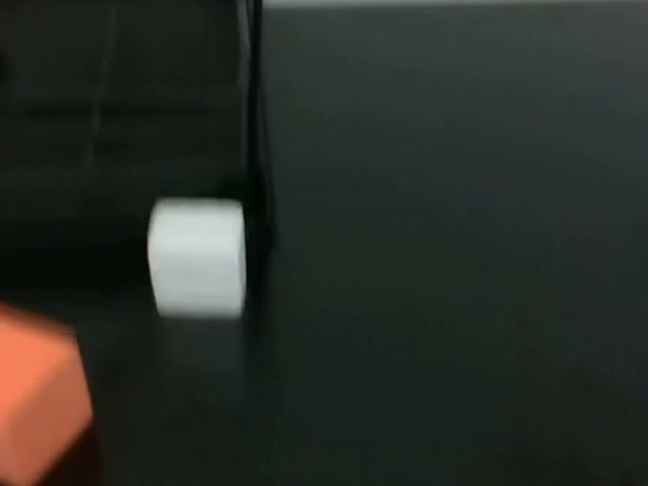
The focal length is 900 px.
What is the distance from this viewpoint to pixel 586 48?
594 millimetres

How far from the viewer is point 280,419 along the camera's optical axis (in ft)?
1.065

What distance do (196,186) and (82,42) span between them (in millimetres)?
166

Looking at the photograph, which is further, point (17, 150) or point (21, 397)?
point (17, 150)

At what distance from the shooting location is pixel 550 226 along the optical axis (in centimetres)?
43.5

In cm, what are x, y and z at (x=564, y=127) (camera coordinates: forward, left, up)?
(51.2, -13.4, 6.4)

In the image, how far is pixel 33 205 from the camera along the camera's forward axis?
0.396 meters

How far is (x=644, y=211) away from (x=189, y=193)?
0.223m

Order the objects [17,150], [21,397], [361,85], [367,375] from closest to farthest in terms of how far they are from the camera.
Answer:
[21,397] < [367,375] < [17,150] < [361,85]

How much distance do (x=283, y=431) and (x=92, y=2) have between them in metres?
0.347

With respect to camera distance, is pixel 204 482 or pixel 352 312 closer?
pixel 204 482

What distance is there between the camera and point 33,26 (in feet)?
1.751

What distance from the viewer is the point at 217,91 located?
489 mm

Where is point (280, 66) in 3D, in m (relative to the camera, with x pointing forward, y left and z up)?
(0.551, 0.026, 0.106)

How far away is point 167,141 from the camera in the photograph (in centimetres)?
44.5

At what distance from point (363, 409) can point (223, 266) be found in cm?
8.2

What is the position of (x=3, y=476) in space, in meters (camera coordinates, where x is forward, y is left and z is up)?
(0.292, 0.105, -0.076)

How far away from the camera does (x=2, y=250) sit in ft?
1.287

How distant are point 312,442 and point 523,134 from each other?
10.00 inches

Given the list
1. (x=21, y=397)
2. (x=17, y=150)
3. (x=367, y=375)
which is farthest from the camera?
(x=17, y=150)

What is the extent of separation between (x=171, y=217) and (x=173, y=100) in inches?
5.03

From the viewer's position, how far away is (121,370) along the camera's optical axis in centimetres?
34.0
